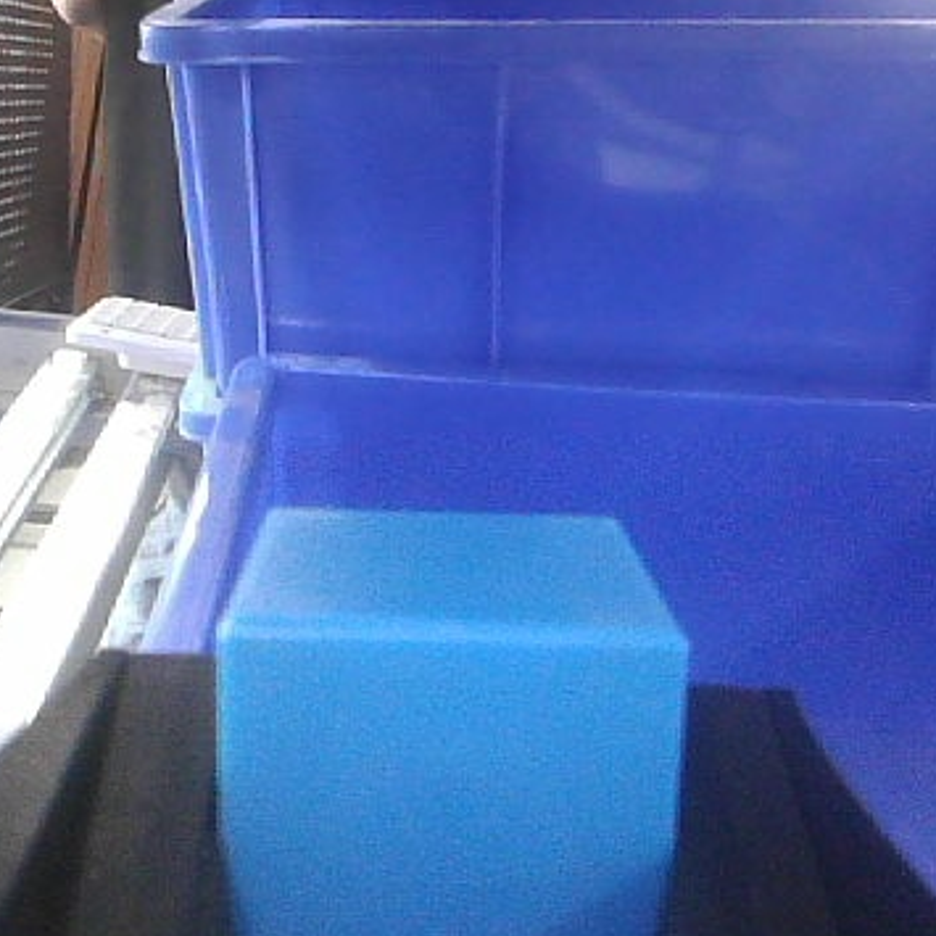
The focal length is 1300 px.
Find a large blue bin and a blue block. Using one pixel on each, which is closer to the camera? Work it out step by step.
Large blue bin: pixel (863, 180), depth ~ 50.3 cm
Blue block: pixel (454, 689), depth ~ 9.7 cm
Depths: 9.7 < 50.3
Closer to the camera: blue block
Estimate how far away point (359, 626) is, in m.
0.10
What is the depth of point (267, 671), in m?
0.10
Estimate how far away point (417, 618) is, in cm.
9.7
